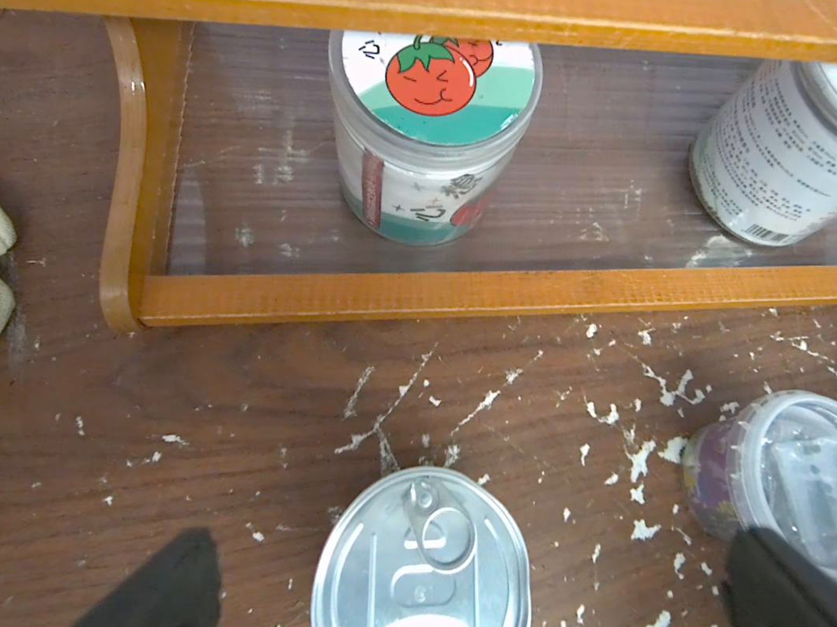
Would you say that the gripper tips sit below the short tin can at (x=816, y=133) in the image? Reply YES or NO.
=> YES
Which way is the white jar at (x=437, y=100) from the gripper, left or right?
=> Left
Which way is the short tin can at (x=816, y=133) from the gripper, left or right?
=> Right
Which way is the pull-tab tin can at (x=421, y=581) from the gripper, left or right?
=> Left
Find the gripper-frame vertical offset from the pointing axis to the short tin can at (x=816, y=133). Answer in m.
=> Up by 0.03 m
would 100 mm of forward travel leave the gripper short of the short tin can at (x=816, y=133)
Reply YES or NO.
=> YES
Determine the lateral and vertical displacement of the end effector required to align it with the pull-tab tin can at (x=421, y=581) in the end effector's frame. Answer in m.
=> Left by 0.02 m, then down by 0.09 m
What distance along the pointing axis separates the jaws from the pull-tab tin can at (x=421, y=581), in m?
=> 0.05 m
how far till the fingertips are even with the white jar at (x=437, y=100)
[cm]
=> 14 cm
